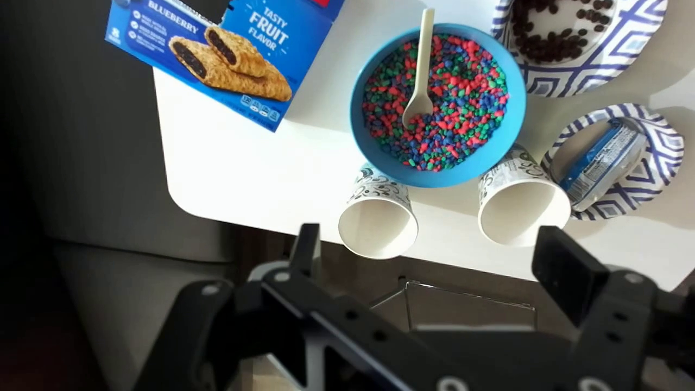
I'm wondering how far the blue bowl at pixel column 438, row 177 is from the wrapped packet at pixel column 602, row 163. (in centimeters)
18.9 centimetres

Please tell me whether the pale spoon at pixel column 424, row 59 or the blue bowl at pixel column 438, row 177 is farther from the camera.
the blue bowl

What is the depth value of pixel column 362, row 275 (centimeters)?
174.7 centimetres

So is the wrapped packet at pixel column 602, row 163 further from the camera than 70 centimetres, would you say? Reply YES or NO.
NO

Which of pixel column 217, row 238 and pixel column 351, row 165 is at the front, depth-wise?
pixel column 351, row 165

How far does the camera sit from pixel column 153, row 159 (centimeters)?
86.7 centimetres

